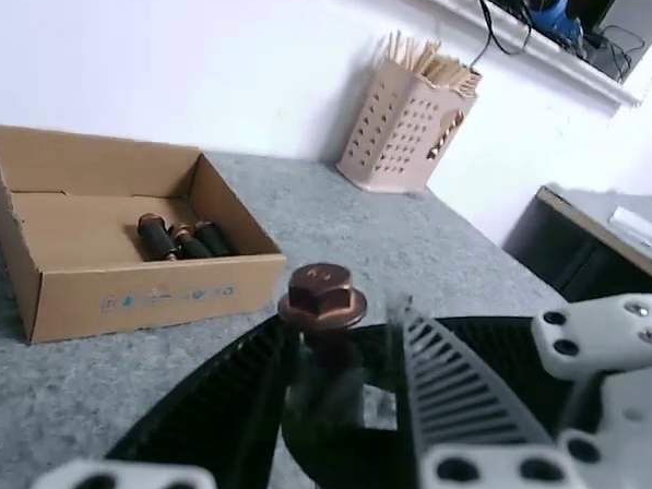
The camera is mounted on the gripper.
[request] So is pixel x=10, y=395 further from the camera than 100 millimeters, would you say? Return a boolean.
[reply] True
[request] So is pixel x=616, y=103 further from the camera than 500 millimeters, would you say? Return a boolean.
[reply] True
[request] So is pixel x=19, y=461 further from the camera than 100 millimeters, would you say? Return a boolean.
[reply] True
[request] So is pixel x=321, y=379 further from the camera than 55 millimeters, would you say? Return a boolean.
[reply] True
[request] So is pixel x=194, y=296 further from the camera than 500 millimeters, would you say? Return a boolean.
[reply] False
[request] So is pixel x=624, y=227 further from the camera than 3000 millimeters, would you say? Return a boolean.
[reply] False
